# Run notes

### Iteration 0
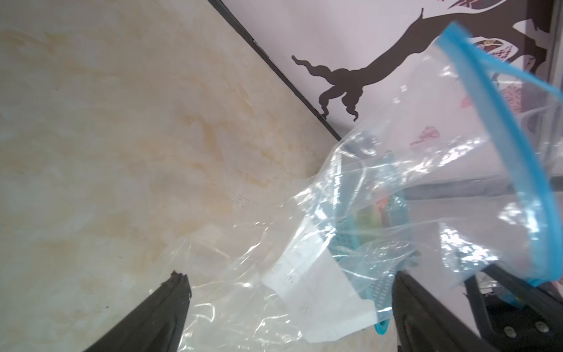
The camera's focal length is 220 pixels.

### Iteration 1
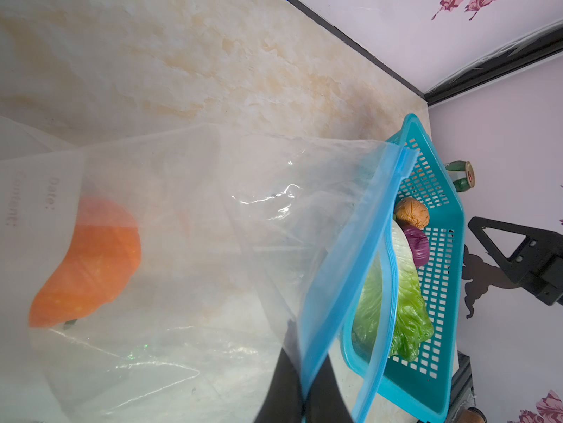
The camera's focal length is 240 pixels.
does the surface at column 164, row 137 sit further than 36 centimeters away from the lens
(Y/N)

N

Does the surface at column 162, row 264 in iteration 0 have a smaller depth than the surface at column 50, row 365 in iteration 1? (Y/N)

N

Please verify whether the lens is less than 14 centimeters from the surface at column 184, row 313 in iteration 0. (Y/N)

Y

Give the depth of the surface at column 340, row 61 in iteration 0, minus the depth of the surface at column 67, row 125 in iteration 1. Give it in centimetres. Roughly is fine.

24

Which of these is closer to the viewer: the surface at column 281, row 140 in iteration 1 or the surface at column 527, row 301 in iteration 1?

surface at column 281, row 140 in iteration 1

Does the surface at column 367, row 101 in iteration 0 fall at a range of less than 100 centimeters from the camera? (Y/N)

Y

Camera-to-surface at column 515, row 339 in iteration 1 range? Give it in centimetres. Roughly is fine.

56

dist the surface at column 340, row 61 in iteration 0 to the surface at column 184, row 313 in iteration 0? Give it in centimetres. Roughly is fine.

47

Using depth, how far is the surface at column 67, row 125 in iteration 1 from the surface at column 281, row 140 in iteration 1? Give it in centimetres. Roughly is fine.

21

